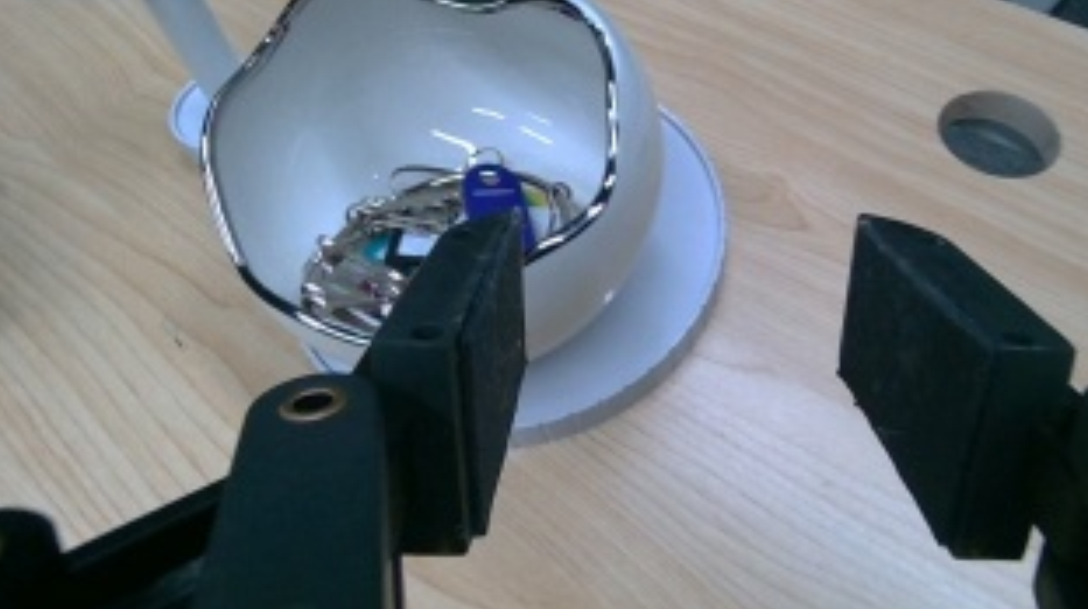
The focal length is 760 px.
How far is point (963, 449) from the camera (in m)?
0.076
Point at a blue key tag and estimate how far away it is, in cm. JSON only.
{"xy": [488, 183], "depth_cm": 26.5}
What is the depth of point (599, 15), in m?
0.214
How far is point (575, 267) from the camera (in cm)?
20.0
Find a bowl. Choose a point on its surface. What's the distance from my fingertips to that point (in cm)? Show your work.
Where the fingertips would meet: at (685, 292), depth ≈ 11.2 cm
Bowl: at (439, 99), depth ≈ 27.3 cm
Ahead = object depth - fingertip depth = 27.3 - 11.2 = 16.1 cm
Right of the fingertips ≈ -7.6 cm
Down from the fingertips ≈ -6.0 cm
Distance = √(ahead² + right² + down²) = √(16.1² + (-7.6)² + (-6.0)²) = 18.8 cm
